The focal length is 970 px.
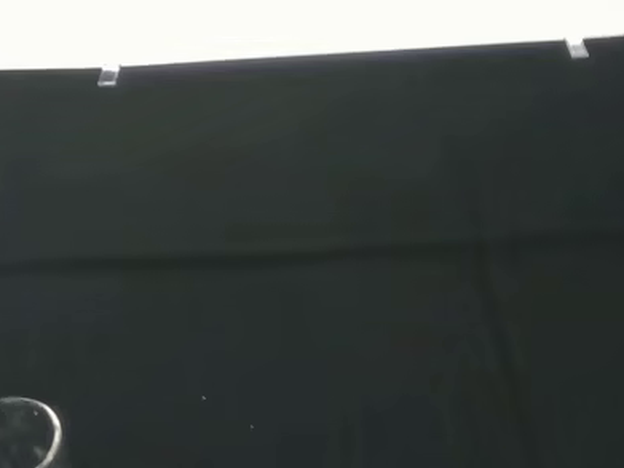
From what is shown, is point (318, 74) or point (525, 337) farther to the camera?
point (318, 74)

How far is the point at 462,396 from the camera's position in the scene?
67.3 cm

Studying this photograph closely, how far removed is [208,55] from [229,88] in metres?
0.08

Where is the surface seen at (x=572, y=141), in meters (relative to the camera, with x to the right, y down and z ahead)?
(0.246, -0.088, 0.922)

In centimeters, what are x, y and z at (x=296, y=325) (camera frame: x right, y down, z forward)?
(-1.2, 6.9, 73.8)

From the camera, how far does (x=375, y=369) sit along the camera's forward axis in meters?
0.70

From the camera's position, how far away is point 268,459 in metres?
0.64

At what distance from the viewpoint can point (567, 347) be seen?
2.324 ft

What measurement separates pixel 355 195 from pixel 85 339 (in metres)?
0.27

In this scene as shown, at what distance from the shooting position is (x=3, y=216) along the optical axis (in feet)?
2.82

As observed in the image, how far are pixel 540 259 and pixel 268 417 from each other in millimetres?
269

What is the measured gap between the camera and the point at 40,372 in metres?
0.71

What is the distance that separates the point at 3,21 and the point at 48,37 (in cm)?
6.8

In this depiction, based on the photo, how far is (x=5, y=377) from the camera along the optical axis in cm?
70.6

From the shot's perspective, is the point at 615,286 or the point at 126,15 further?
the point at 126,15

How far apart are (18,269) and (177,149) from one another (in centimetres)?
20.5

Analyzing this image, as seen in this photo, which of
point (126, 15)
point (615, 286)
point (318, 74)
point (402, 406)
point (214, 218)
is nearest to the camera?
point (402, 406)

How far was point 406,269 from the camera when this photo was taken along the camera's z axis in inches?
30.90

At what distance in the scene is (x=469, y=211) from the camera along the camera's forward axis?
2.765ft

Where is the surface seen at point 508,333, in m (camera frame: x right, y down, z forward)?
(0.147, 0.074, 0.723)

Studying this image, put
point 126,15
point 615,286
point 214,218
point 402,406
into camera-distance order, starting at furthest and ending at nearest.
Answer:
1. point 126,15
2. point 214,218
3. point 615,286
4. point 402,406

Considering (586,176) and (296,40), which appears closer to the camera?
(586,176)

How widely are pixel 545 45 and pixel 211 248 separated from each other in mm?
477
